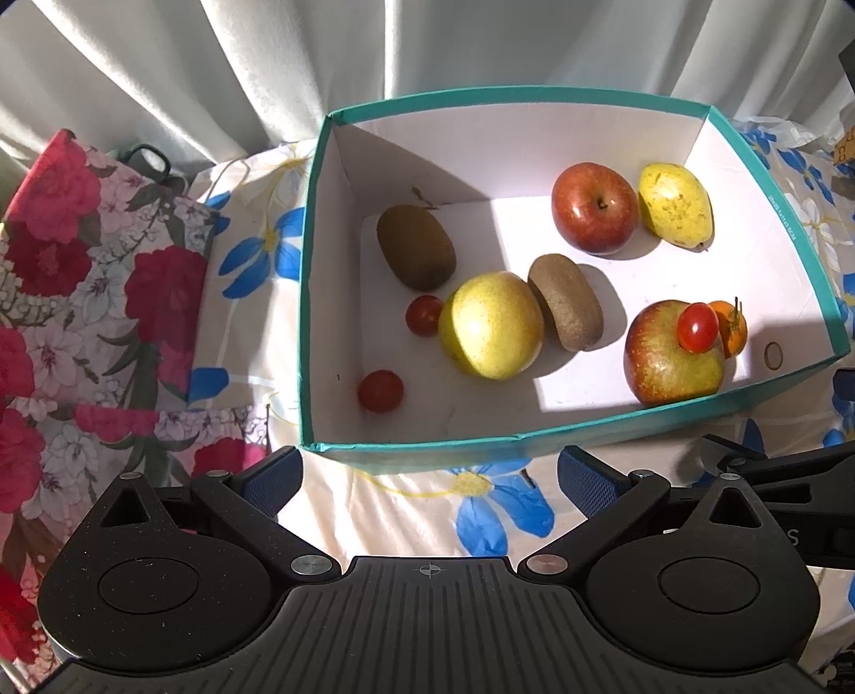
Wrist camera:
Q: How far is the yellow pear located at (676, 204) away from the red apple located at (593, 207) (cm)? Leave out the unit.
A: 7.2
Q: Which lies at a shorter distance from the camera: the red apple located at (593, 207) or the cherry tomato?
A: cherry tomato
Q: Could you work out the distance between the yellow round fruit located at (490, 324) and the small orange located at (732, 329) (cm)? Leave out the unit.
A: 17.1
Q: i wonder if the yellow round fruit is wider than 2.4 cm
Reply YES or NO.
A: YES.
